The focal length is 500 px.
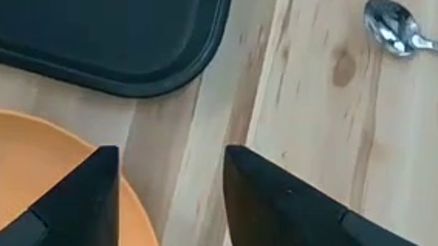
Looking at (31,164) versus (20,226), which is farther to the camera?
(31,164)

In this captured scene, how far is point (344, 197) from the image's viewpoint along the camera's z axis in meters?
0.41

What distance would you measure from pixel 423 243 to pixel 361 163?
76mm

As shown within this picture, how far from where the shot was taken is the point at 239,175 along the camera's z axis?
96mm

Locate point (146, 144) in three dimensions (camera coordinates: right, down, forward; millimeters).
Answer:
(-55, 16, 373)

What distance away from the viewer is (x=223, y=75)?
39.6cm

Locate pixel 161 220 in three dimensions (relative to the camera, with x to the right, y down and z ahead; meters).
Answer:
(-0.043, 0.071, 0.370)

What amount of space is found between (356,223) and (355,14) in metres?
0.38

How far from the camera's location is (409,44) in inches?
17.03

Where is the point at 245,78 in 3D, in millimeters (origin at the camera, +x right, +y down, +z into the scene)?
(19, -36, 401)

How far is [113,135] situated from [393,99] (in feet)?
0.75

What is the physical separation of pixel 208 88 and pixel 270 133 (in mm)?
59

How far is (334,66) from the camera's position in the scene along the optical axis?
422 millimetres

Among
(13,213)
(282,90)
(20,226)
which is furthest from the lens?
(282,90)

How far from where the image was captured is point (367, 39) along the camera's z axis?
1.420 ft

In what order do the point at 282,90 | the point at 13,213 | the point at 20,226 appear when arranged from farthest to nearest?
the point at 282,90 > the point at 13,213 > the point at 20,226

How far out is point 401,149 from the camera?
0.43 metres

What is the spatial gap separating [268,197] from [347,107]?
1.146 feet

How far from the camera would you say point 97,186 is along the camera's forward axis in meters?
0.08

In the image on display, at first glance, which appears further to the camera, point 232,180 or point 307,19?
point 307,19

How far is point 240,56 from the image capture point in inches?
15.81

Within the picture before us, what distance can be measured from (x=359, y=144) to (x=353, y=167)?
0.02m
